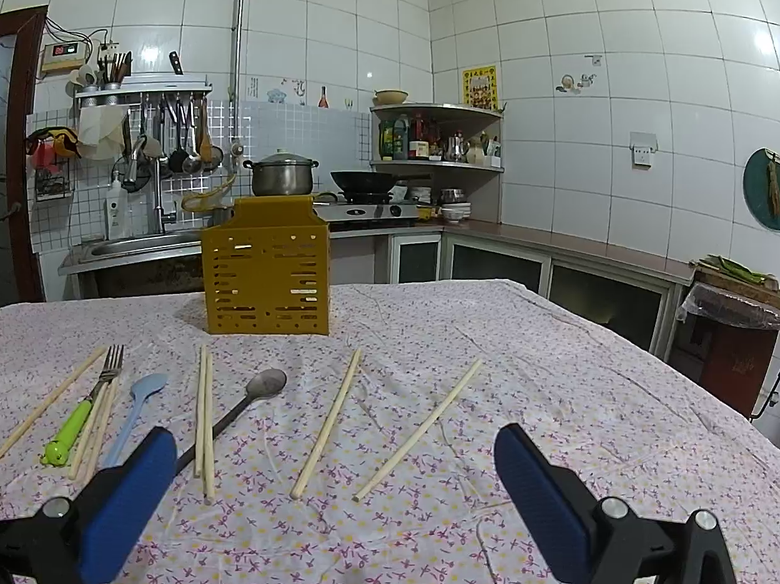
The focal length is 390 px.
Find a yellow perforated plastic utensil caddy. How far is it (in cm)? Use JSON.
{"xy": [268, 257], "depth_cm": 43.3}
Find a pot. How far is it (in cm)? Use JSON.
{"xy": [285, 173], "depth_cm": 138.3}
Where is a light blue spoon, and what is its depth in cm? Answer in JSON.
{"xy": [150, 384], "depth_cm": 33.0}
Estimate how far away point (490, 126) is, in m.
1.859
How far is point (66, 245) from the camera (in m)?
1.310
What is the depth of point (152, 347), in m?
0.414
